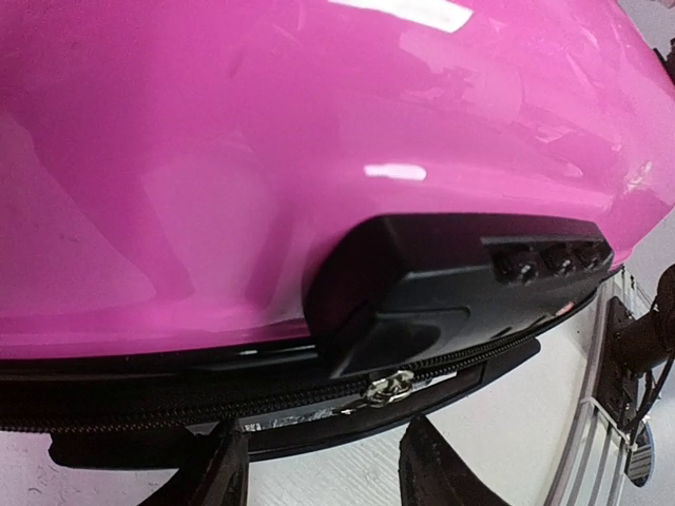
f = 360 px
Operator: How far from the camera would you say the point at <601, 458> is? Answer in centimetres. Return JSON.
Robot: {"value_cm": 22.9}
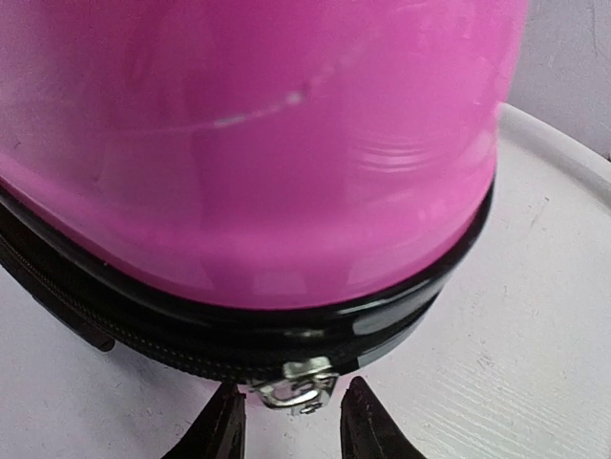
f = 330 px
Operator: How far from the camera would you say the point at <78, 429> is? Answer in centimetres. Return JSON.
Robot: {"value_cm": 13.6}
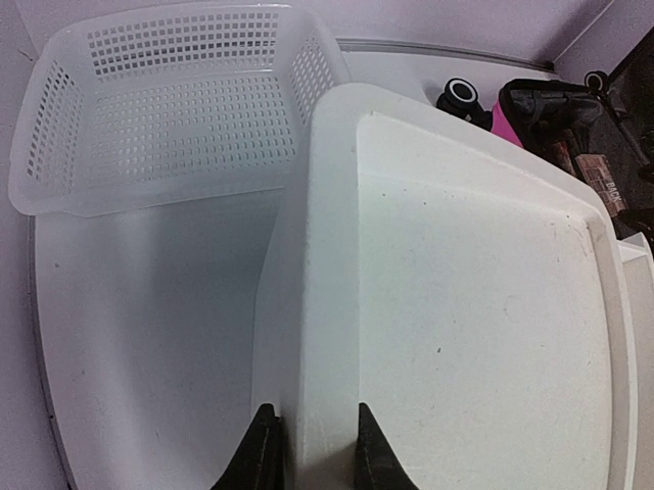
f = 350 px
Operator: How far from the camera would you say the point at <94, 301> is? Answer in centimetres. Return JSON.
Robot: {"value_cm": 29.7}
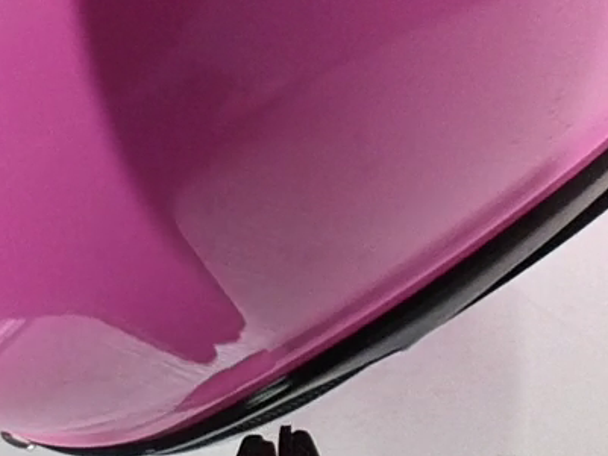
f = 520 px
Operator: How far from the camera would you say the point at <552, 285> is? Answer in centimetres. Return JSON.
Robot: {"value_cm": 22.2}
